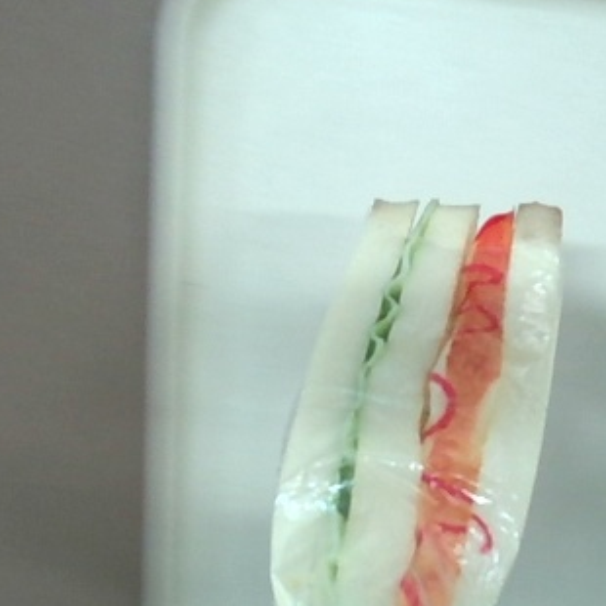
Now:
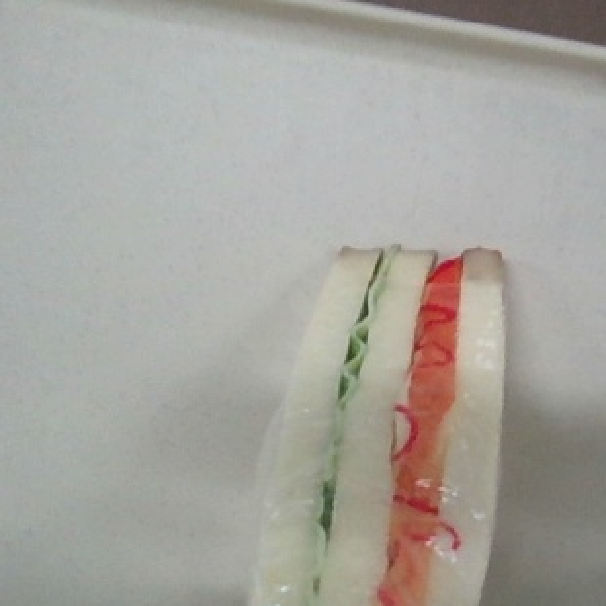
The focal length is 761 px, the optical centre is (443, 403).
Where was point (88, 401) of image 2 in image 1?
hidden
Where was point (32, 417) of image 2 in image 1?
hidden
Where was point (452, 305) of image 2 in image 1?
moved
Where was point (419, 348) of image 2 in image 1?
moved
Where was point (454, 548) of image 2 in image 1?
moved
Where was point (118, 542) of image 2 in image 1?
hidden
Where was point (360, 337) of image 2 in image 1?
moved
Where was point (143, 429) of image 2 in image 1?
hidden
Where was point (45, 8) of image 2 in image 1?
out of view
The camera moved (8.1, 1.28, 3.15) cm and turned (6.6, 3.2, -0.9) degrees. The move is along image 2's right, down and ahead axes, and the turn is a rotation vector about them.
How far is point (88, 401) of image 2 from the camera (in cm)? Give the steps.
Same point in image 1: hidden, so can't triangulate
Estimated depth ≈ 22.0 cm
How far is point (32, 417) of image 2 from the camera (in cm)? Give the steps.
Same point in image 1: hidden, so can't triangulate
Estimated depth ≈ 22.0 cm
